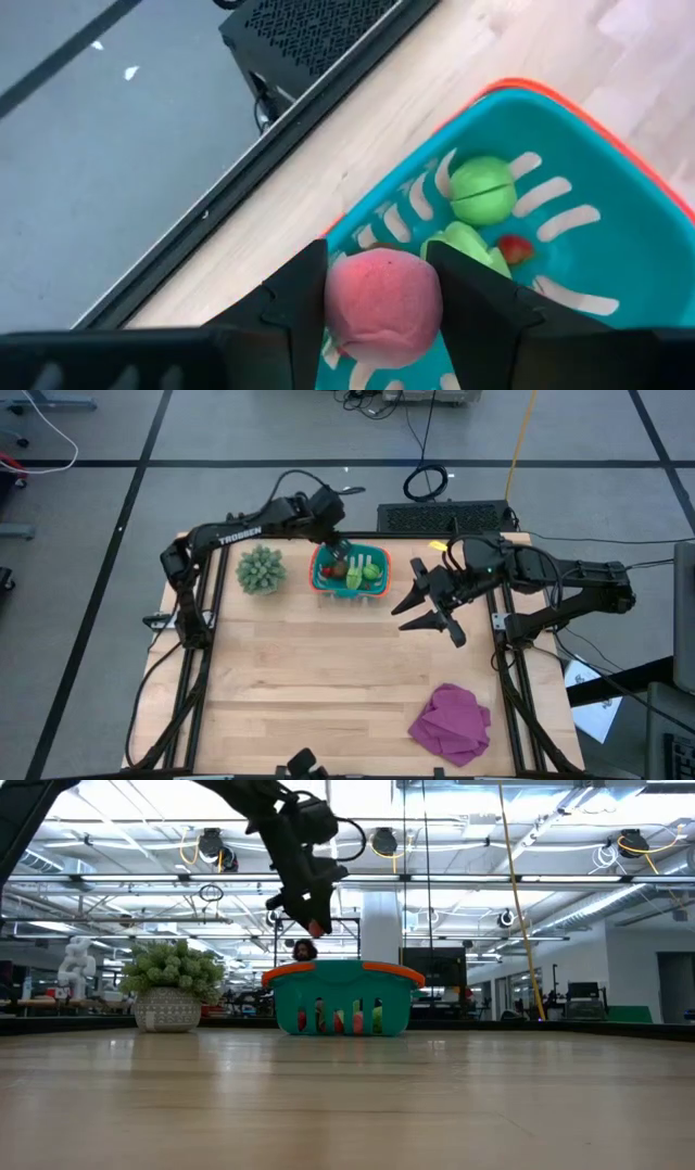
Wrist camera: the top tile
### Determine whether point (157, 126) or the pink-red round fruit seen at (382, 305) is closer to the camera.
the pink-red round fruit seen at (382, 305)

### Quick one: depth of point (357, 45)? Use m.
0.297m

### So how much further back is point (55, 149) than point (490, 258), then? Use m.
0.974m

